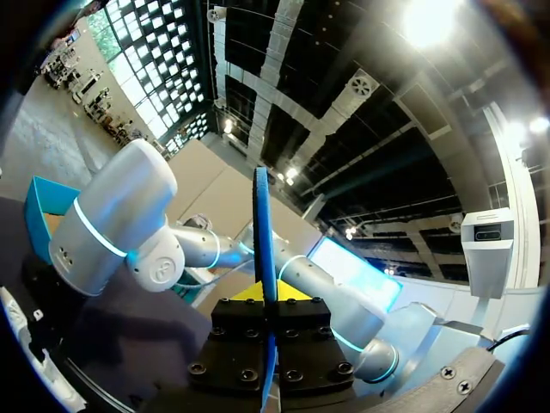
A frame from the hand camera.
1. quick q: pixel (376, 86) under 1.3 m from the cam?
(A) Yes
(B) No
B
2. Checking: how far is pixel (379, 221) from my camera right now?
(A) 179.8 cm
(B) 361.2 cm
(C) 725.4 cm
C
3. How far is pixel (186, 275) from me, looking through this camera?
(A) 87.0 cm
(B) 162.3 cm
B
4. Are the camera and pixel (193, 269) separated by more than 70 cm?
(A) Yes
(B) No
A
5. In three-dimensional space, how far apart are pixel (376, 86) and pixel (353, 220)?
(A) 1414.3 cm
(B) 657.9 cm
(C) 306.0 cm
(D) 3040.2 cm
B
